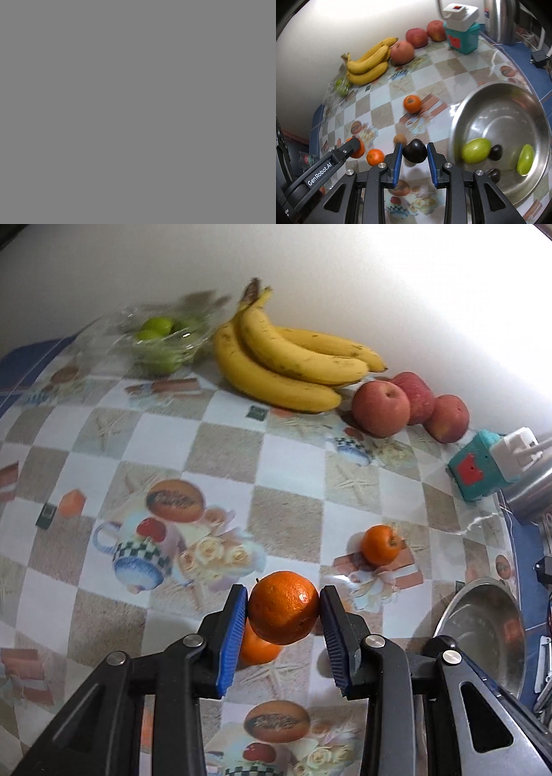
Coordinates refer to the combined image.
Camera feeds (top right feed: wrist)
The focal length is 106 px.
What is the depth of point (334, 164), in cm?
7.7
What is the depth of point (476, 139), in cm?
13.6
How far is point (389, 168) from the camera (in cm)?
7.5
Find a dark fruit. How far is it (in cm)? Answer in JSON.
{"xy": [415, 151], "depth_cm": 11.0}
